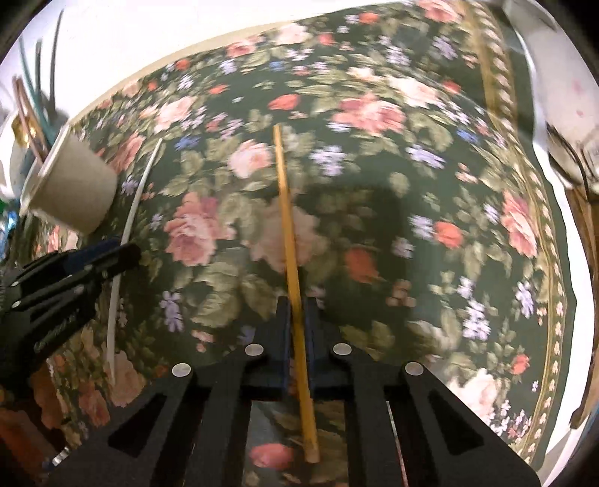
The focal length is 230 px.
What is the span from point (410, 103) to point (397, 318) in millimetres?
190

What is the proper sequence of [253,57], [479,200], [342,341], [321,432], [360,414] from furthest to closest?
[253,57]
[479,200]
[321,432]
[342,341]
[360,414]

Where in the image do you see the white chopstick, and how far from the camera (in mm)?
[130,213], 169 mm

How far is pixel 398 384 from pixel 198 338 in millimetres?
121

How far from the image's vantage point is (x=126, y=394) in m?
0.125

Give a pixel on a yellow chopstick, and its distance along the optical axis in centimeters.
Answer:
(288, 239), 13.4 centimeters

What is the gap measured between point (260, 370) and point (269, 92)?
0.748 ft

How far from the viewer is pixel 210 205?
6.26 inches

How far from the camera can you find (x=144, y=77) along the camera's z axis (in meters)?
0.232

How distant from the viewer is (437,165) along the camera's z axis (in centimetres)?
13.8

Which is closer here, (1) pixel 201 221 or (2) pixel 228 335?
(2) pixel 228 335

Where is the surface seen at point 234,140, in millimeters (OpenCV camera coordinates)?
(-49, -89, 174)

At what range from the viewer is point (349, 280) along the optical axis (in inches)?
4.84

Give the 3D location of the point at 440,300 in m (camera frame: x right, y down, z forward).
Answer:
(0.086, 0.031, 0.112)

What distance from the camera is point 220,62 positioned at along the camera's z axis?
21.9cm

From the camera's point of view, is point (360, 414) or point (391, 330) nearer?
point (360, 414)

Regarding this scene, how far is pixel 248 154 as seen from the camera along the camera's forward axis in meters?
0.167

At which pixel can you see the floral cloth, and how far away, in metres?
[412,187], 0.133 metres

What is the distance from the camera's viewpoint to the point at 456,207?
127 mm

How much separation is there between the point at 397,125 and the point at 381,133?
2.0cm
